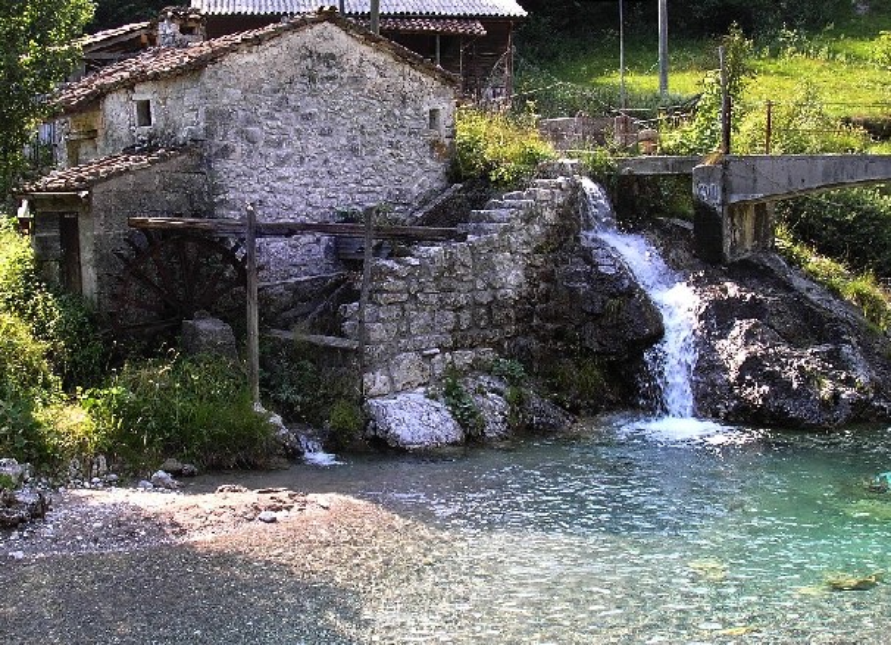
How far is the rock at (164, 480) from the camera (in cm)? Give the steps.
Edges: (150, 479), (178, 482)
Physical span ≈ 30.2 cm
Span in the image = √((178 − 150)² + (482 − 479)²) = 28 px
Focal length ≈ 1100 px
Distance = focal length × physical span / span in the image = 1100 × 30.2 / 28 = 1186.4 cm
